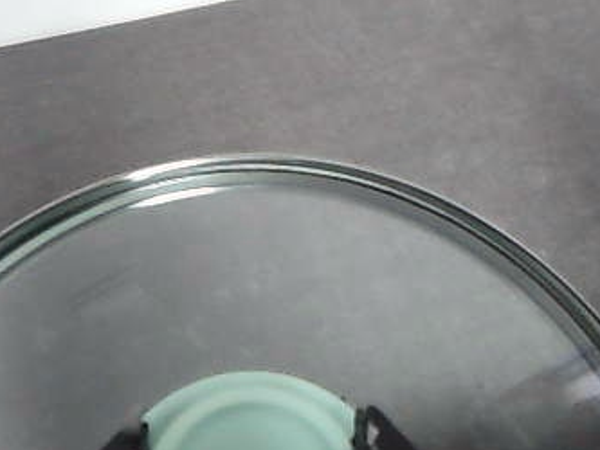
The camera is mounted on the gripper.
The lid at (258, 407) lies at roughly eleven centimetres from the camera.
The surface at (341, 391) lies at roughly forty-three centimetres from the camera.
The surface at (379, 213) lies at roughly eighteen centimetres from the camera.
The surface at (101, 155) lies at roughly forty-nine centimetres from the camera.
The surface at (105, 166) lies at roughly forty-nine centimetres from the camera.
The surface at (346, 132) lies at roughly fifty-three centimetres from the camera.
The distance from the surface at (105, 166) to the lid at (258, 407) is forty centimetres.
Measured point to point, the surface at (530, 202) and the surface at (379, 213) are thirty-six centimetres apart.
